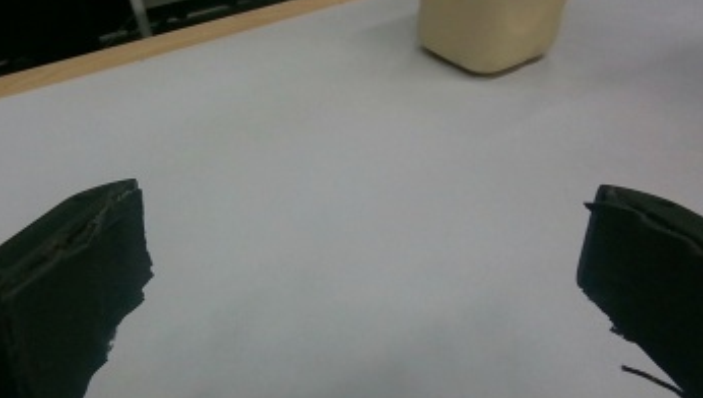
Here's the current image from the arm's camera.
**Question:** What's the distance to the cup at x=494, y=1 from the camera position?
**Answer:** Roughly 277mm

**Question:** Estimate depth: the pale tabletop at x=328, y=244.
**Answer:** Roughly 208mm

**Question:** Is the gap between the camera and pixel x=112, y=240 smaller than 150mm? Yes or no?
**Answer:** Yes

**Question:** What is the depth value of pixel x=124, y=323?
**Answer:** Roughly 176mm

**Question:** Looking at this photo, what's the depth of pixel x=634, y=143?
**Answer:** Roughly 261mm

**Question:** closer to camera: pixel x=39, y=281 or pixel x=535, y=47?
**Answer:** Pixel x=39, y=281

